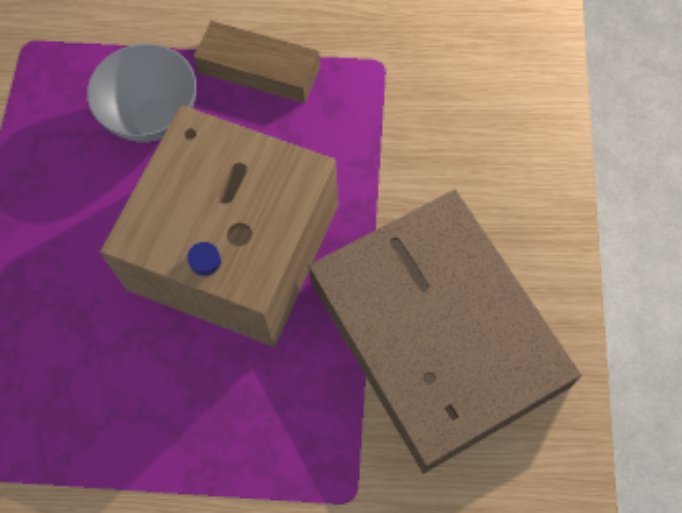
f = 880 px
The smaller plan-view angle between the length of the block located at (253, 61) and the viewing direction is 68°.
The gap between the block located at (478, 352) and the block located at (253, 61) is 5.9 inches.
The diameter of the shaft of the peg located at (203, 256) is 0.9 inches.
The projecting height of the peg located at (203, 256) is 0.4 inches.
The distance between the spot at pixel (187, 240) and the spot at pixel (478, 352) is 8.9 inches.
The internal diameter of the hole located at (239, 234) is 0.7 inches.
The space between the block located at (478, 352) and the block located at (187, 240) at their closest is 0.2 inches.
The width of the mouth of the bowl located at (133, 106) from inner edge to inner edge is 3.3 inches.
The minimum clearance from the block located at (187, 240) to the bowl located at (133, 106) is 0.4 inches.
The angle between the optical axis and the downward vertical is 23°.
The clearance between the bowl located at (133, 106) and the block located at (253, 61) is 0.8 inches.
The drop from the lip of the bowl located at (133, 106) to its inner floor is 1.7 inches.
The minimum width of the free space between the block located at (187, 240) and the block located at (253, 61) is 3.0 inches.
